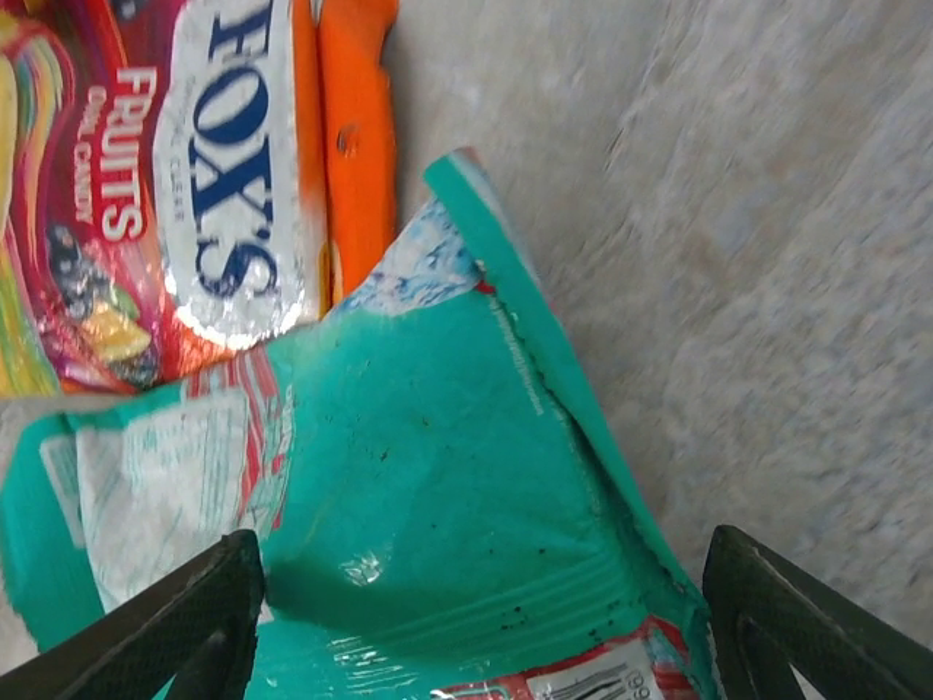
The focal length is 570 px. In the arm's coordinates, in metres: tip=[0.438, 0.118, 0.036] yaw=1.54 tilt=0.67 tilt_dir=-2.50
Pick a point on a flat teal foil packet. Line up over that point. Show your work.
Flat teal foil packet: pixel (417, 489)
Where the gripper would land: (484, 559)
Offset right in the image ≈ -0.005 m
Offset up in the image ≈ 0.014 m
Image right, in the arm's axes = (cos(yaw), sin(yaw)) = (cos(1.54), sin(1.54)) = (0.031, 1.000)
Image up, in the arm's axes = (-sin(yaw), cos(yaw)) = (-1.000, 0.031)
Move = offset right × image right + offset up × image up = -0.005 × (0.031, 1.000) + 0.014 × (-1.000, 0.031) = (-0.014, -0.005) m
Goal = tip + move = (0.438, 0.118) + (-0.014, -0.005) = (0.424, 0.113) m
Distance to move = √((-0.014)² + (-0.005)²) = 0.015 m
Lined up before the move (within 0.02 m)? 0.015 < 0.02, so yes
